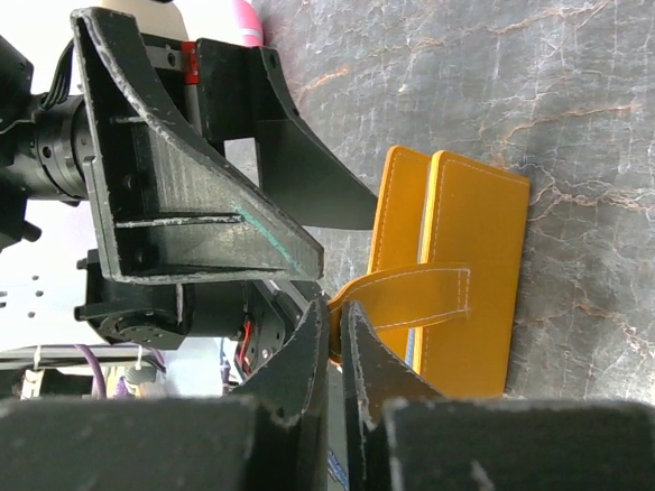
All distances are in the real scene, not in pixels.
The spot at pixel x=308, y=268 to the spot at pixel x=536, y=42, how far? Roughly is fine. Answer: 6 inches
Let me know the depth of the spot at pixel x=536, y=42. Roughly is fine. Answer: 9 inches
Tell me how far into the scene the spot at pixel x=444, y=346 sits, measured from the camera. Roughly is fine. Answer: 8 inches
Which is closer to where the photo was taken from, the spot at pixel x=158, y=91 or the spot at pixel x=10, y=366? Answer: The spot at pixel x=158, y=91
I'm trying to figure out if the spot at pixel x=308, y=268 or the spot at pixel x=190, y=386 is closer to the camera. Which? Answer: The spot at pixel x=308, y=268
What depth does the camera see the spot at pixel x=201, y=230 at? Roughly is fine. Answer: 7 inches
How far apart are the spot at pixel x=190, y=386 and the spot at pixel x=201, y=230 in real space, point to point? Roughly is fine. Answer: 20 inches
